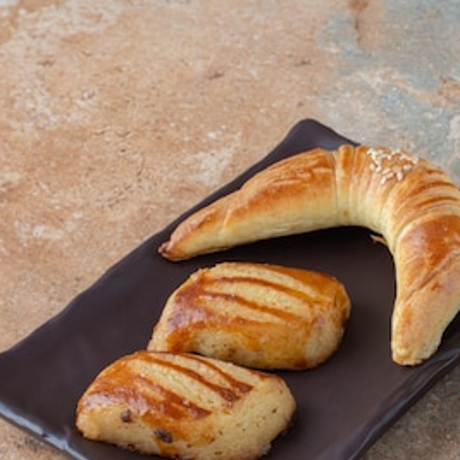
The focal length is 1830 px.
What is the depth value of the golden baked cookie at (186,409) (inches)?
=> 24.7 in
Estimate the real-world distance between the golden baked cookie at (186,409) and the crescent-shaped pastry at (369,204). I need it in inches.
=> 5.5 in
